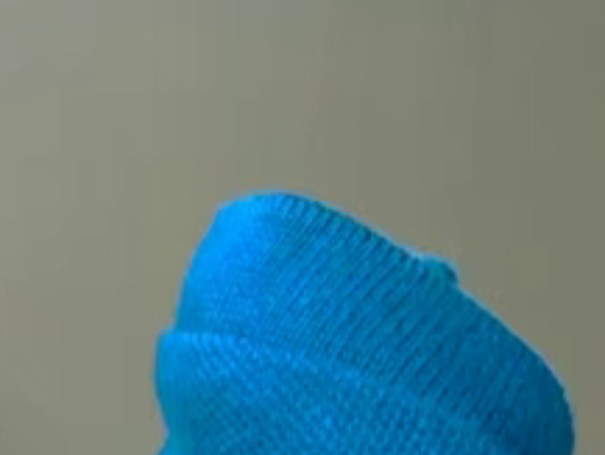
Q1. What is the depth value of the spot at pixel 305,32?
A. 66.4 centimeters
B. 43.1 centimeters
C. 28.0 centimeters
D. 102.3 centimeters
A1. B. 43.1 centimeters

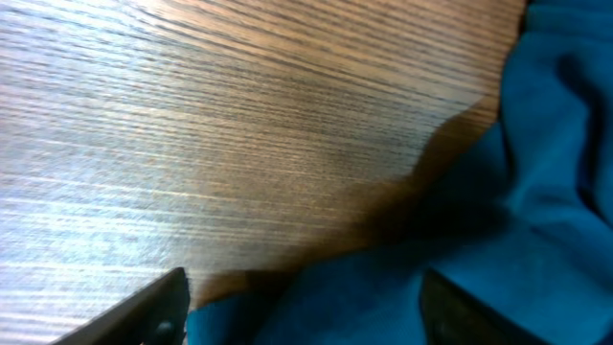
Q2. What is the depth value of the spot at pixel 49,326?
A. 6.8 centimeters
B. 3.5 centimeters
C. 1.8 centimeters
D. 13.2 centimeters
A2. D. 13.2 centimeters

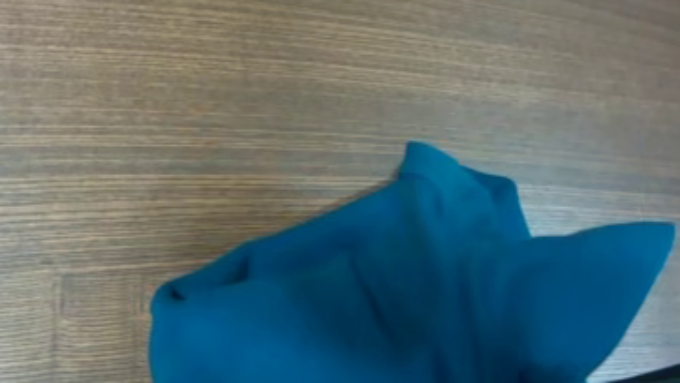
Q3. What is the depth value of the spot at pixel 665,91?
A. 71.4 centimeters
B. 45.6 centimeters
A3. B. 45.6 centimeters

